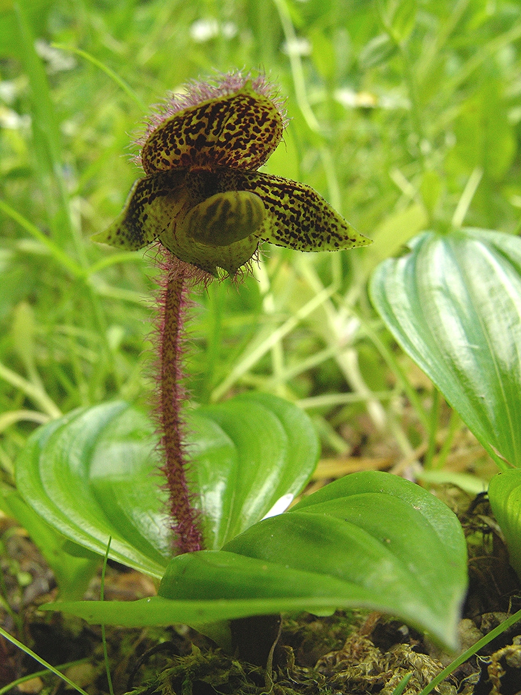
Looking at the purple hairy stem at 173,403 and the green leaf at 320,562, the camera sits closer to the green leaf.
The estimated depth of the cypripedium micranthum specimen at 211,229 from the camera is 88 millimetres.
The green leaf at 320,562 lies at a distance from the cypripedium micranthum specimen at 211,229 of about 38 millimetres.
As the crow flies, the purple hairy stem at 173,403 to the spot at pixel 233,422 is 21 millimetres.
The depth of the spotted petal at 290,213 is 96 millimetres.
